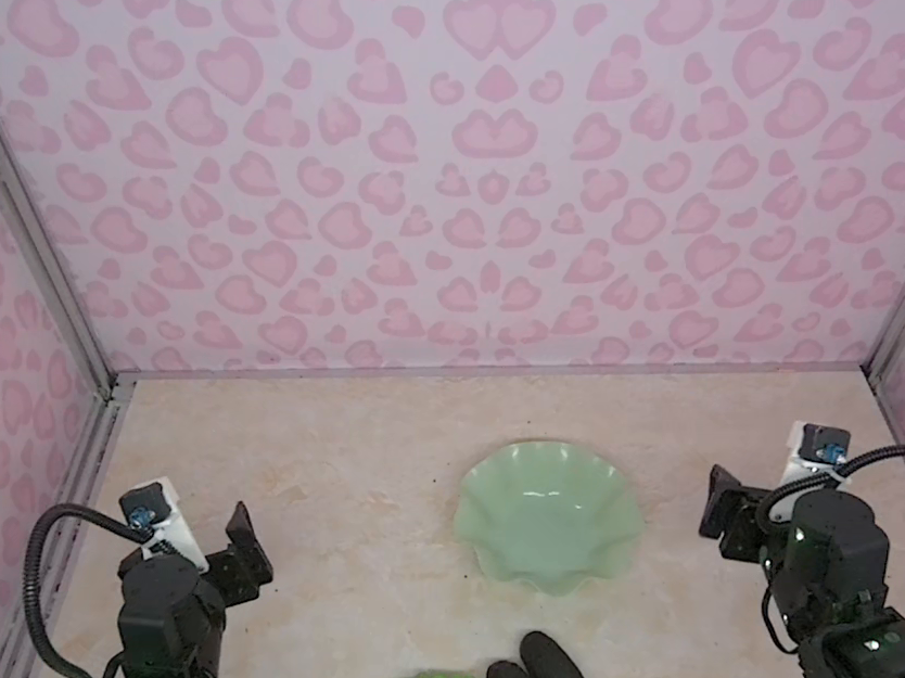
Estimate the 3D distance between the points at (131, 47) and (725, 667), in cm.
96.7
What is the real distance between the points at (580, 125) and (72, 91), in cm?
59.2
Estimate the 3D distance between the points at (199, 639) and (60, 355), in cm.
70.2
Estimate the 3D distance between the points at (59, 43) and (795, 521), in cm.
89.5
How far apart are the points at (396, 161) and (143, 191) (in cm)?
32.6
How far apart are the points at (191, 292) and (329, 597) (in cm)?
48.6
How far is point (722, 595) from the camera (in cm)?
99.5
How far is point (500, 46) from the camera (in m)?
0.911
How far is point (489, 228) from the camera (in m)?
1.079
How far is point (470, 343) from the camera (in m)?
1.235
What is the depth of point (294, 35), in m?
0.899
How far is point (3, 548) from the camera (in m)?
1.031
